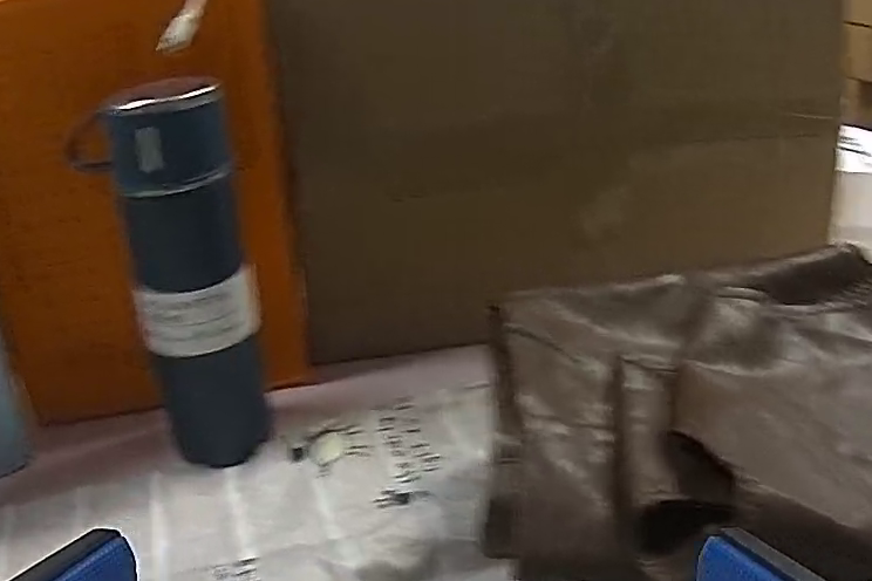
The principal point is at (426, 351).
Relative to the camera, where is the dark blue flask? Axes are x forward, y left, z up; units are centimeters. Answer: (46.5, 11.7, 2.8)
